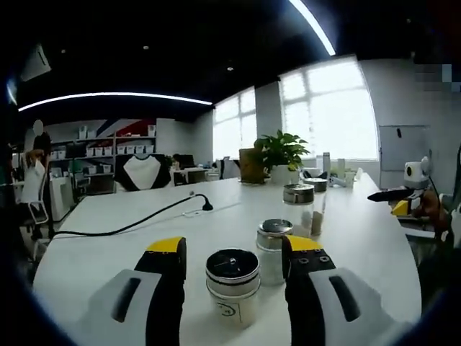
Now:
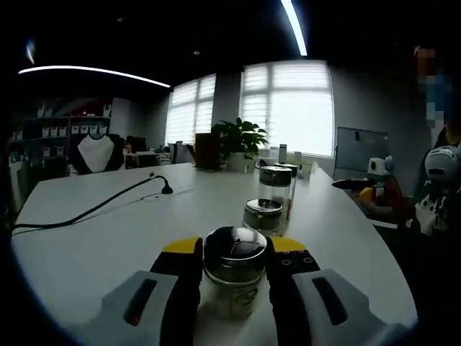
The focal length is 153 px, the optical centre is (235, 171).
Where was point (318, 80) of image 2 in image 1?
[353, 79]
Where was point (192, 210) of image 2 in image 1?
[228, 225]
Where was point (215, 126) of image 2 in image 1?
[257, 141]
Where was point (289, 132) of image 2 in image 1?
[333, 138]
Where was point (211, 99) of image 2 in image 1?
[253, 112]
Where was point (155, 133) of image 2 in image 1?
[202, 150]
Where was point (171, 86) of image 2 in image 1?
[212, 103]
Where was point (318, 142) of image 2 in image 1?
[362, 145]
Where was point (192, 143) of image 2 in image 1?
[238, 158]
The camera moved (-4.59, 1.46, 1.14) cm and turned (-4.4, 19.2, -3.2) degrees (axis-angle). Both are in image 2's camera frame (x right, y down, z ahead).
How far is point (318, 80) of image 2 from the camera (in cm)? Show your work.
In image 1: (353, 79)
Lens distortion: too large to triangulate
Depth by eye ≈ 191.4 cm
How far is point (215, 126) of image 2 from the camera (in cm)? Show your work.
In image 1: (257, 141)
Lens distortion: small
With the camera's turn undone = (257, 141) rotated by (4.4, -19.2, 3.2) degrees = (207, 128)
Parallax in x = 207 − 215 = -8 px, too small to triangulate
Depth by eye ≈ 101.7 cm
